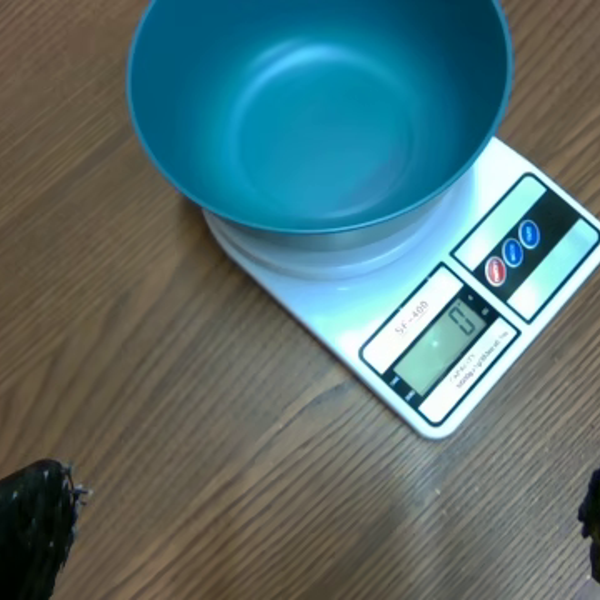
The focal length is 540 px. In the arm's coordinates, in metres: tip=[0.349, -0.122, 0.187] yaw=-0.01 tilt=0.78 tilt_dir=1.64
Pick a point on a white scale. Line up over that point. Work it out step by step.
White scale: pixel (429, 302)
Spot straight below the gripper: (362, 484)
Error right in the image ~ 0.036 m
Error up in the image ~ 0.090 m
Image right, in the arm's axes = (cos(yaw), sin(yaw)) = (cos(-0.01), sin(-0.01)) = (1.000, -0.010)
Image up, in the arm's axes = (-sin(yaw), cos(yaw)) = (0.010, 1.000)
Move = error right * image right + error up * image up = 0.036 * (1.000, -0.010) + 0.090 * (0.010, 1.000) = (0.037, 0.090) m
Target = tip + move = (0.349, -0.122) + (0.037, 0.090) = (0.386, -0.032) m
Length of the move = sqrt(0.037**2 + 0.090**2) = 0.097 m
Lined up before moving (within 0.02 m)? 0.097 >= 0.02, so no
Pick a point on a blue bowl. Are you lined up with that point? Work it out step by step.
Blue bowl: pixel (319, 105)
Spot straight below the gripper: (362, 484)
Error right in the image ~ -0.022 m
Error up in the image ~ 0.198 m
Image right, in the arm's axes = (cos(yaw), sin(yaw)) = (cos(-0.01), sin(-0.01)) = (1.000, -0.010)
Image up, in the arm's axes = (-sin(yaw), cos(yaw)) = (0.010, 1.000)
Move = error right * image right + error up * image up = -0.022 * (1.000, -0.010) + 0.198 * (0.010, 1.000) = (-0.020, 0.198) m
Target = tip + move = (0.349, -0.122) + (-0.020, 0.198) = (0.329, 0.076) m
Length of the move = sqrt((-0.020)**2 + 0.198**2) = 0.199 m
Lined up (within 0.02 m)? 0.199 >= 0.02, so no
